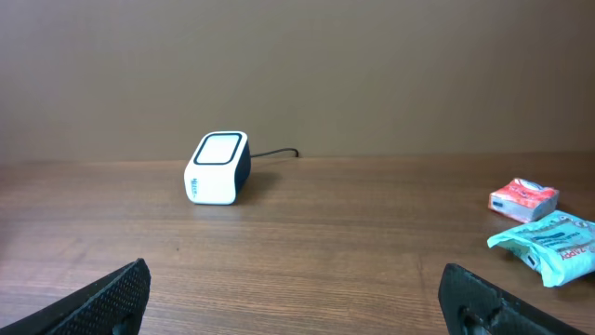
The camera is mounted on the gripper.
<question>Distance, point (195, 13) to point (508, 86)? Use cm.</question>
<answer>56.7 centimetres</answer>
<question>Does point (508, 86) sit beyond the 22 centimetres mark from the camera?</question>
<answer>Yes</answer>
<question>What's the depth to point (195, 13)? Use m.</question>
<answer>0.547 metres</answer>
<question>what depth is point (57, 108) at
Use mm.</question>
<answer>688 millimetres</answer>
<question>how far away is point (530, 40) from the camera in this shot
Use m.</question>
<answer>0.480 metres</answer>
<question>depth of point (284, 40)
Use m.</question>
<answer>0.543 metres</answer>
